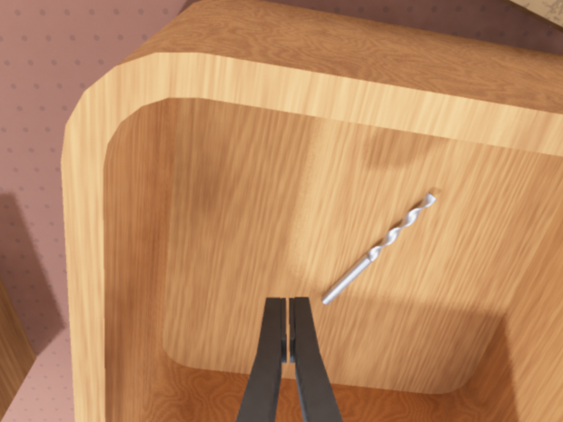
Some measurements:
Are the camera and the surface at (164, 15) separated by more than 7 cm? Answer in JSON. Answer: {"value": true}
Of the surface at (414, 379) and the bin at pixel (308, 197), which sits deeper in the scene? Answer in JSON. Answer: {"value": "surface at (414, 379)"}
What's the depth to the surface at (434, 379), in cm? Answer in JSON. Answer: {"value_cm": 24.1}
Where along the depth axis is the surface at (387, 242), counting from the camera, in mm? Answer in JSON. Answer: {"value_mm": 196}
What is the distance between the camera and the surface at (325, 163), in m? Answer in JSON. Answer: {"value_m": 0.183}
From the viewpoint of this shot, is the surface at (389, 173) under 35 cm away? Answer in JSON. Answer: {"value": true}
